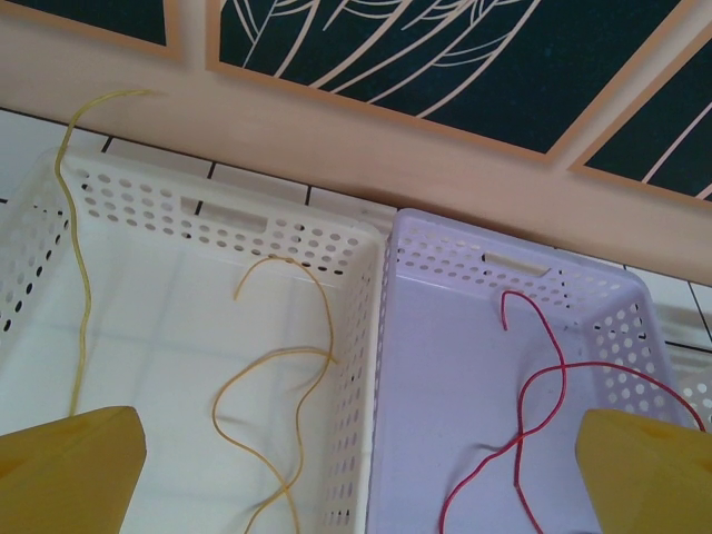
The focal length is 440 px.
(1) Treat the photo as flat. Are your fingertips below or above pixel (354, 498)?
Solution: above
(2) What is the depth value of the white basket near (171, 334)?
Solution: 344 millimeters
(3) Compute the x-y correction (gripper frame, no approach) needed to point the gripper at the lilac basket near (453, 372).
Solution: right by 87 millimeters, down by 186 millimeters
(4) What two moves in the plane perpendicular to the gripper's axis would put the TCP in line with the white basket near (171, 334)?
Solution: left by 145 millimeters, down by 126 millimeters
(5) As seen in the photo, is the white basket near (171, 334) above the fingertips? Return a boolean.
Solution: true
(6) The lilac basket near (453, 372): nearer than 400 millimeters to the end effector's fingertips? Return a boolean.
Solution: true
